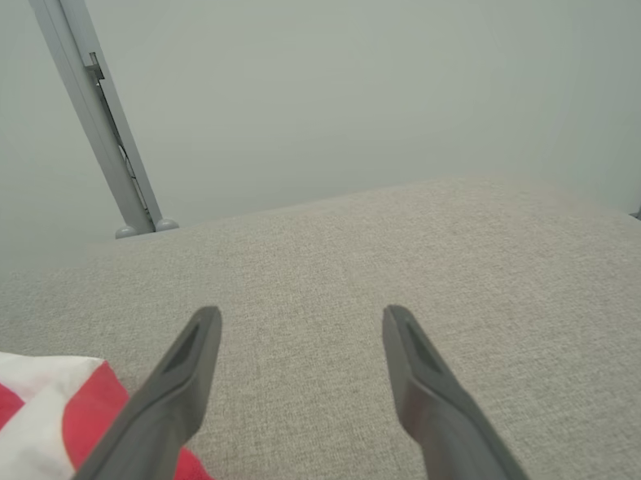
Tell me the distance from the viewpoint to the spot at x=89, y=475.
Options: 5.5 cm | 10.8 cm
5.5 cm
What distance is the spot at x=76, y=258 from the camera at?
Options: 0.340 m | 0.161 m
0.340 m
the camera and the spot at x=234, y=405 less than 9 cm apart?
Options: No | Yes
No
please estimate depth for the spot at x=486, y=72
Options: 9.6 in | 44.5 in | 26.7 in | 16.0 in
26.7 in
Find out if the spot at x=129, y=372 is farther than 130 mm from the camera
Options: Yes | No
Yes
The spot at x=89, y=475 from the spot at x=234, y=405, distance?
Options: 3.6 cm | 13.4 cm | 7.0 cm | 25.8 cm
13.4 cm
